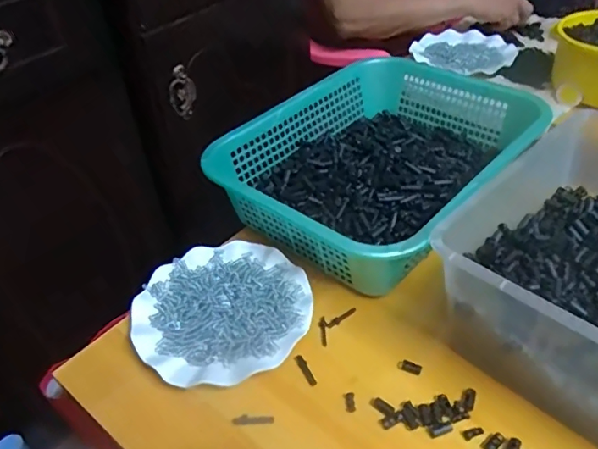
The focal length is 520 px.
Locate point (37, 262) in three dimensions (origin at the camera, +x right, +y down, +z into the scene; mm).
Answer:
(-378, 55, 754)

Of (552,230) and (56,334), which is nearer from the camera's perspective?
(552,230)

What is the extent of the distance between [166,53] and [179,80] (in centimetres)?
4.3

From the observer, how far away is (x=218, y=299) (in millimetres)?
553

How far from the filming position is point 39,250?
74.4cm

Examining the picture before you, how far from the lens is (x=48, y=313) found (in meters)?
0.818

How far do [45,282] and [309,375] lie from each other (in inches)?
19.21

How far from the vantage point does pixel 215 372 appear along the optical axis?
492 mm

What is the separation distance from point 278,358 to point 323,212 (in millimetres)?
179

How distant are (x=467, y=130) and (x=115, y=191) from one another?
1.686ft

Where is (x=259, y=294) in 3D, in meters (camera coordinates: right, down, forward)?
(-0.042, 0.075, 0.555)

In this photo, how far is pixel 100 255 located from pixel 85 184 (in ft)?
0.421

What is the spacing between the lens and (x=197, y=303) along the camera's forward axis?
553 mm

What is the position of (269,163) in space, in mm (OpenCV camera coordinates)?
(-40, -82, 704)

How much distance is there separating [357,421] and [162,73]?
1.897ft

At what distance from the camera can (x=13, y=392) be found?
0.844 m

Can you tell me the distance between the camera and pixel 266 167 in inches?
27.61

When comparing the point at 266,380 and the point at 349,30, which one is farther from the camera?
the point at 349,30

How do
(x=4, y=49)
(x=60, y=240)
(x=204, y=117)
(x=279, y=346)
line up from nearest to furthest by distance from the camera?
(x=279, y=346), (x=4, y=49), (x=60, y=240), (x=204, y=117)

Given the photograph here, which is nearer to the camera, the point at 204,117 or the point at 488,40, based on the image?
the point at 204,117

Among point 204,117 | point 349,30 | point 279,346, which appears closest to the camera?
point 279,346

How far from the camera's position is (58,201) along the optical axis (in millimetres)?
721

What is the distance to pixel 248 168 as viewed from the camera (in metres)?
0.681
